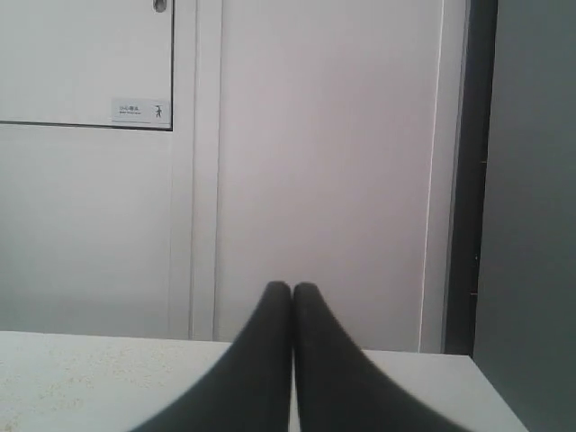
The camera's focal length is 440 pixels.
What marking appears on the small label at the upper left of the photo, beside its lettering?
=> A small dark human figure symbol.
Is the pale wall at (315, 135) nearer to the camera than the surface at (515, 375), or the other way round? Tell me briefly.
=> Closer: the surface at (515, 375)
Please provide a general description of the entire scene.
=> The photo shows tall, smooth, pale panels standing behind a light-coloured flat surface, with a darker grey panel along the right side. A dark, tapered shape, probably part of the gripper, rises from the bottom edge near the centre. A small label is attached to the panel at the upper left, and the surface in front is largely bare apart from small specks.
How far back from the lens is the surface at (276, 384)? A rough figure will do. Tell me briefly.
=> Around 3 inches.
